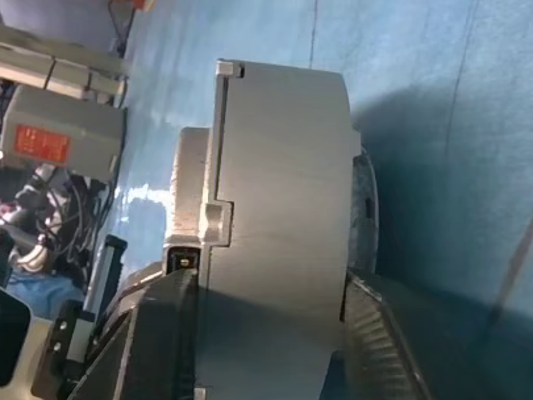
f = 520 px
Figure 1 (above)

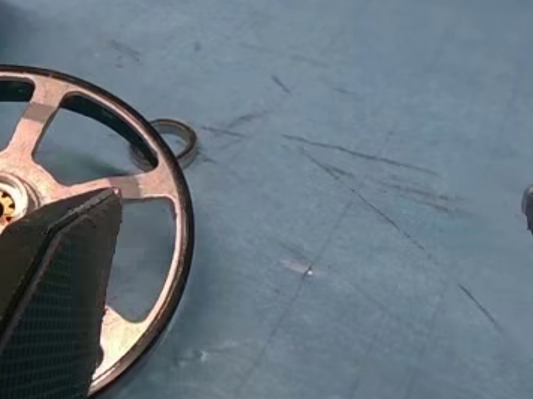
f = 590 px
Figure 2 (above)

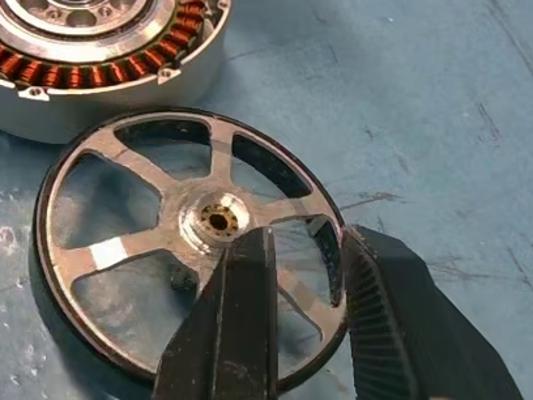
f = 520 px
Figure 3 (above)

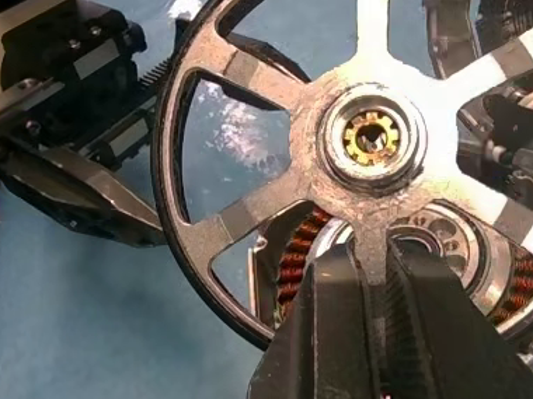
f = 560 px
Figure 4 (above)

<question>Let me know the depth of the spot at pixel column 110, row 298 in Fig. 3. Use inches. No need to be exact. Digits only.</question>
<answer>6</answer>
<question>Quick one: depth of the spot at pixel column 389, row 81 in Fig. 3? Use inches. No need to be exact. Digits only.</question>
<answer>8</answer>
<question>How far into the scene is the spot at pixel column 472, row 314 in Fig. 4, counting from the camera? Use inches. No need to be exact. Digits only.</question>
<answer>3</answer>
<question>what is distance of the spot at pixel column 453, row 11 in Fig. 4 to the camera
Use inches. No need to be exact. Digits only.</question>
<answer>7</answer>
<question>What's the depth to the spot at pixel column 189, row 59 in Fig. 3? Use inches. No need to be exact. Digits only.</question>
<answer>6</answer>
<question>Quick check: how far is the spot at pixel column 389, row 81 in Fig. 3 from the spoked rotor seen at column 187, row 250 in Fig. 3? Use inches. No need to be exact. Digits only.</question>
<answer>5</answer>
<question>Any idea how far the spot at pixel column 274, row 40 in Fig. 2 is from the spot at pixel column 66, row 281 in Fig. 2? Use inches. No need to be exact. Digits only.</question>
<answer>6</answer>
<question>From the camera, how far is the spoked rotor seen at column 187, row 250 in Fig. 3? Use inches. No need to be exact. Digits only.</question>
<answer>5</answer>
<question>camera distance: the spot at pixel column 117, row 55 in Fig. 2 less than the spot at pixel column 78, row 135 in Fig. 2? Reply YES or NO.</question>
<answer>NO</answer>
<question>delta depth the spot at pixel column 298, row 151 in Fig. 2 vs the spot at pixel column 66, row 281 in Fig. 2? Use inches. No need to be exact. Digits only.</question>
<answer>4</answer>
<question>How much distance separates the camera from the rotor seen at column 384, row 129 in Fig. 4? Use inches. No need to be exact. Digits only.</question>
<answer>4</answer>
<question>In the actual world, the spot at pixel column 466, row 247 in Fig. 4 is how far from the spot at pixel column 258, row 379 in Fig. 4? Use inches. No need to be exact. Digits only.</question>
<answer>4</answer>
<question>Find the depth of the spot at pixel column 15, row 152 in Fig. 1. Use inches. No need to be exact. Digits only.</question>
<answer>26</answer>
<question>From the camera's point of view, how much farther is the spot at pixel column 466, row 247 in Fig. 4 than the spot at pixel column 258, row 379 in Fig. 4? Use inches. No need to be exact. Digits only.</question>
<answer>3</answer>
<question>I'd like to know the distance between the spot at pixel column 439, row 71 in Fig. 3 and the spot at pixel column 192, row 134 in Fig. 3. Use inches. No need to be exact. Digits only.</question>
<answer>4</answer>
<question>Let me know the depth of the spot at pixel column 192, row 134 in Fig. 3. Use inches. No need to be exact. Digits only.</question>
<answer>6</answer>
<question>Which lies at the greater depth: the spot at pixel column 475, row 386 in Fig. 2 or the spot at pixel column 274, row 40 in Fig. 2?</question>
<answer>spot at pixel column 274, row 40 in Fig. 2</answer>
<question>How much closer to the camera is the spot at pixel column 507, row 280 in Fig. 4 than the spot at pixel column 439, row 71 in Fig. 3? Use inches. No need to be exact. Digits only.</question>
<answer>3</answer>
